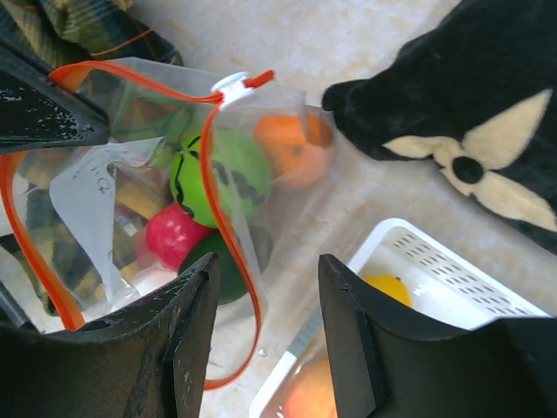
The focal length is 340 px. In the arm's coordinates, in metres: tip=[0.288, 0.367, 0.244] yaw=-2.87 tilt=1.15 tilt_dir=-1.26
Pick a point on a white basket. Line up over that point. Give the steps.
White basket: at (449, 289)
Going straight down, the gripper lands at: (292, 287)
Offset right in the image ~ 0.161 m
Offset up in the image ~ -0.003 m
Image right, in the arm's axes = (cos(yaw), sin(yaw)) = (cos(-2.87), sin(-2.87)) = (-0.963, -0.268)
Image up, in the arm's axes = (-sin(yaw), cos(yaw)) = (0.268, -0.963)
Move = offset right * image right + offset up * image up = 0.161 * (-0.963, -0.268) + (-0.003) * (0.268, -0.963) = (-0.156, -0.040) m
Goal = tip + move = (0.288, 0.367) + (-0.156, -0.040) = (0.132, 0.327) m
Length of the move = sqrt((-0.156)**2 + (-0.040)**2) = 0.161 m
Already lined up (within 0.02 m)? 0.161 >= 0.02, so no
